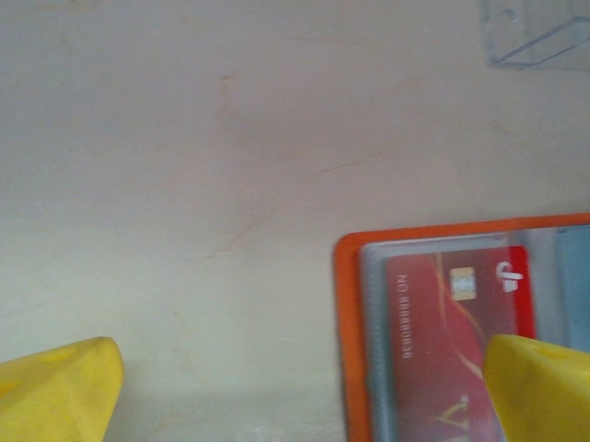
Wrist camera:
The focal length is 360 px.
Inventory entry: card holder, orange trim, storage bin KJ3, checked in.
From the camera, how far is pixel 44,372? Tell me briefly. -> About 7.2 cm.
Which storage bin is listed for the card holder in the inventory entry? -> The entry lists storage bin KJ3.
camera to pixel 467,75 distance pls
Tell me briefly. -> Roughly 14.1 cm from the viewpoint.
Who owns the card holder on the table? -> The photo can't tell who owns it.
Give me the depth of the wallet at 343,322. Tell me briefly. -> About 12.3 cm from the camera.
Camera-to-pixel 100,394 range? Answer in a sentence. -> The depth is 8.6 cm.
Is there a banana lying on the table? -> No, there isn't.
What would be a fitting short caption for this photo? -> Card holder between yellow gripper fingers
